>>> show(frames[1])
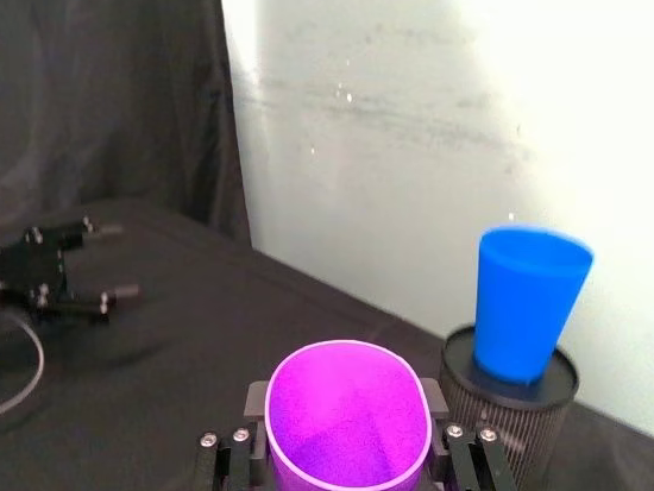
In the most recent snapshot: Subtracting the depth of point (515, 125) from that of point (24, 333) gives -20.6 centimeters.
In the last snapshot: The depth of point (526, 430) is 27.9 centimeters.
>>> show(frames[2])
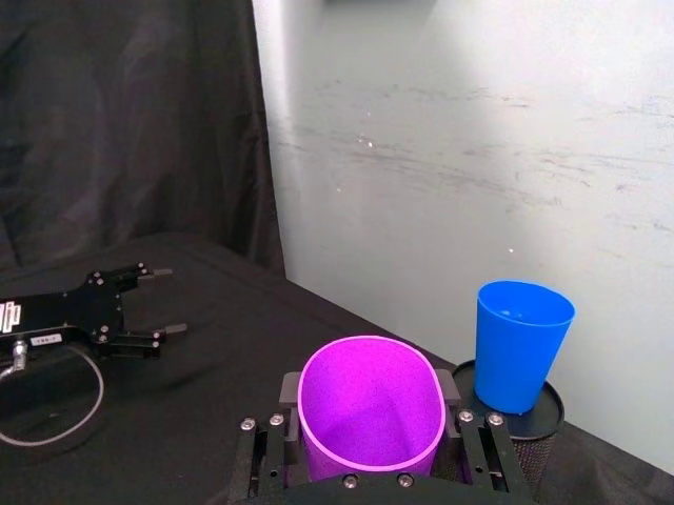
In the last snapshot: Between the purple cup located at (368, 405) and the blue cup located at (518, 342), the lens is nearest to the purple cup.
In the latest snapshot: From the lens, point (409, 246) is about 86.5 centimeters away.
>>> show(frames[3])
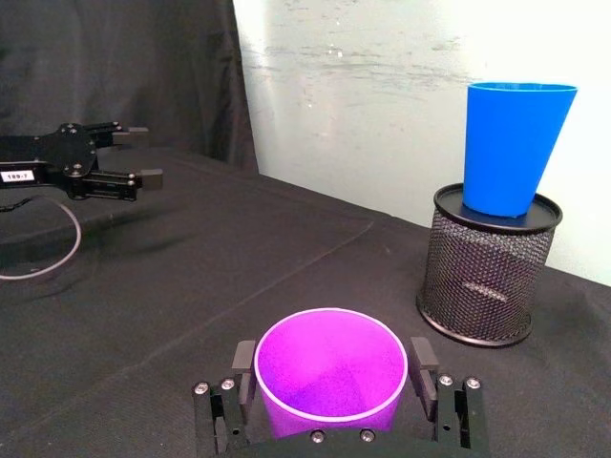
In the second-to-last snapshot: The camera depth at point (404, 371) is 16.1 centimeters.
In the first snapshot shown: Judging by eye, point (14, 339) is 46.0 centimeters from the camera.
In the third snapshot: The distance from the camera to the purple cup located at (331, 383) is 17.1 centimeters.
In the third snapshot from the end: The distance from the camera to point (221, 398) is 40.1 centimeters.
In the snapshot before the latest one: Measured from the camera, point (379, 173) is 86.4 centimeters away.
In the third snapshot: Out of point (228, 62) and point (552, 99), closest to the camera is point (552, 99).
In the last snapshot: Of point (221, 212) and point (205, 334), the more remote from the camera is point (221, 212).
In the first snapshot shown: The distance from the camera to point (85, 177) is 81.0 centimeters.
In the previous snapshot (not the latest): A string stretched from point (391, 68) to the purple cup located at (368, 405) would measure 73.6 centimeters.
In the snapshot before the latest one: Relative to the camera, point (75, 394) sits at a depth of 43.7 centimeters.
